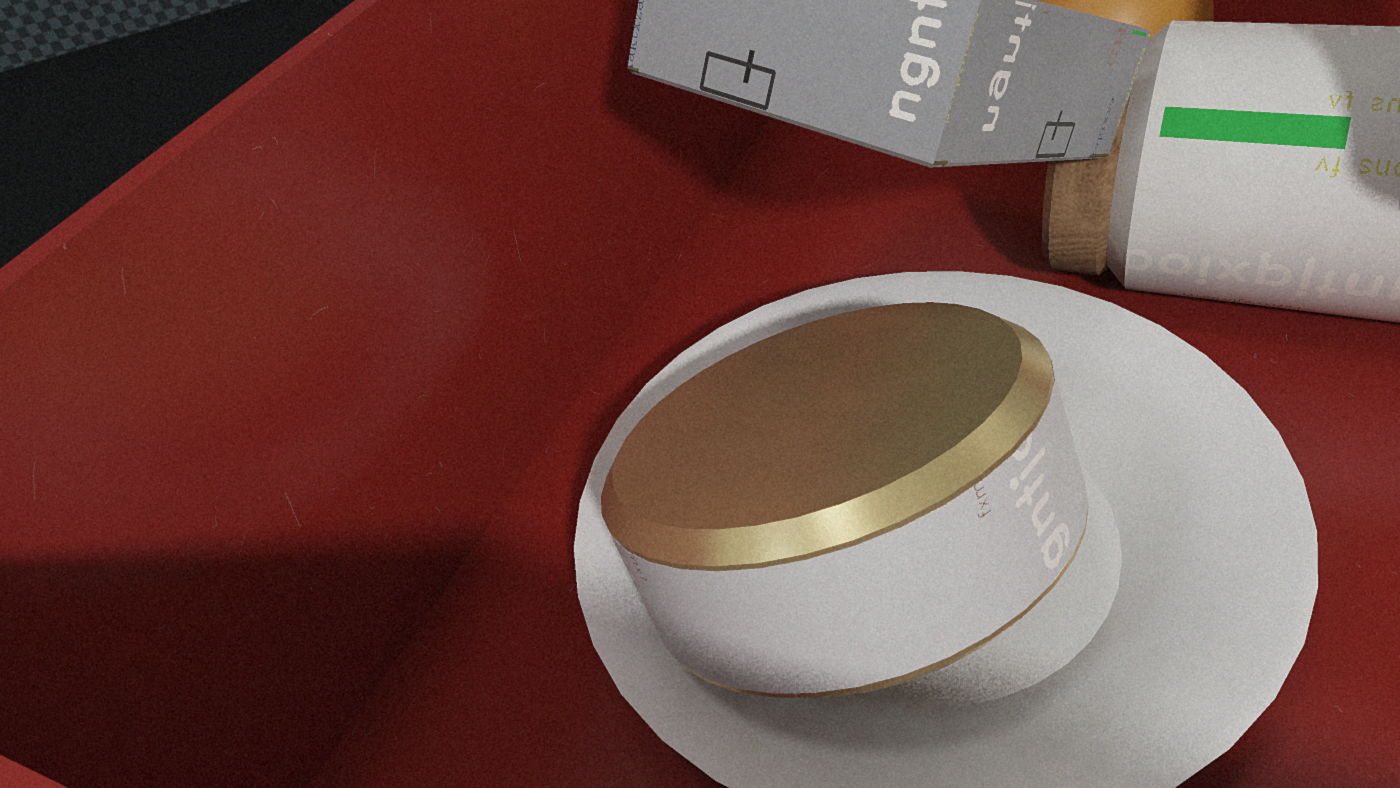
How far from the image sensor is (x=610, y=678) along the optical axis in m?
0.218

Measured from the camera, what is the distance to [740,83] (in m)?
0.189

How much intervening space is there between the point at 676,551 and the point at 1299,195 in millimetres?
154

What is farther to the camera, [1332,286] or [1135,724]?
[1332,286]

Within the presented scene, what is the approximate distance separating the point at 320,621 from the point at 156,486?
51 millimetres

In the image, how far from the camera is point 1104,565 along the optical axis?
213mm

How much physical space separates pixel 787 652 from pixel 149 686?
0.105 m

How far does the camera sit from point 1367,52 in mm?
220

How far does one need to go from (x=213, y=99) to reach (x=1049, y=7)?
94.31 inches

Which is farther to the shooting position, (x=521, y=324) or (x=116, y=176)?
(x=116, y=176)

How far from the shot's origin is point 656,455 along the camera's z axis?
0.643 ft

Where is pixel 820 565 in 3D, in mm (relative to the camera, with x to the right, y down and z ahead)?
(18, 25, 157)

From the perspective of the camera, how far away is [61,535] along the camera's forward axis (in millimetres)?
155

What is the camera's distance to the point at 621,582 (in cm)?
21.5

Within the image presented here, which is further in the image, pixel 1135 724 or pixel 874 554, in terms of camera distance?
pixel 1135 724

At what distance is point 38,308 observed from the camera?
0.146 meters

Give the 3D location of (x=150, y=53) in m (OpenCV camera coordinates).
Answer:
(-1.295, -0.802, 2.492)
